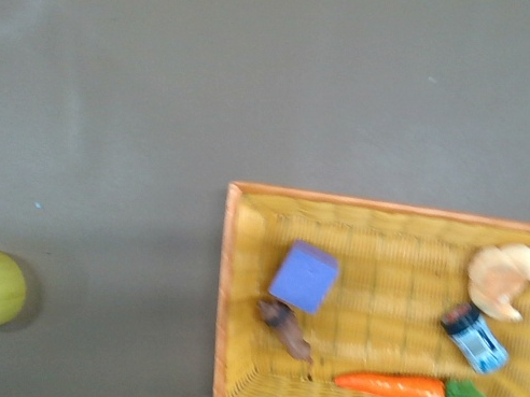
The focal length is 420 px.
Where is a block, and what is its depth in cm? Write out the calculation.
Location: (304, 280)
Edges: (290, 304), (320, 249)
Size in the image = √((320 − 290)² + (304 − 249)²) = 63 px
Physical size ≈ 7.6 cm
Depth = focal length × physical size / size in the image = 420 × 7.6 / 63 = 50.7 cm
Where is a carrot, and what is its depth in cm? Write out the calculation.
Location: (408, 390)
Edges: (337, 385), (445, 392)
Size in the image = √((445 − 337)² + (392 − 385)²) = 108 px
Physical size ≈ 13.9 cm
Depth = focal length × physical size / size in the image = 420 × 13.9 / 108 = 54.1 cm
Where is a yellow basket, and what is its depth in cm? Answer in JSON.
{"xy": [404, 255], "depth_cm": 53.7}
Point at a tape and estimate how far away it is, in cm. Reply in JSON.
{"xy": [2, 282], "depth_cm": 53.3}
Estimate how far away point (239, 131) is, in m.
0.532
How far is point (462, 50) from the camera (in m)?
0.511
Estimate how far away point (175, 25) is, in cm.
52.1
